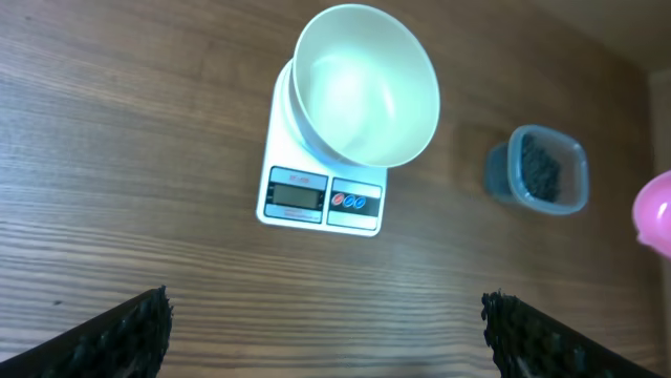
the pink scoop left-right relation to gripper:
Right
left or right from the fingertips to the white scale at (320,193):
Left
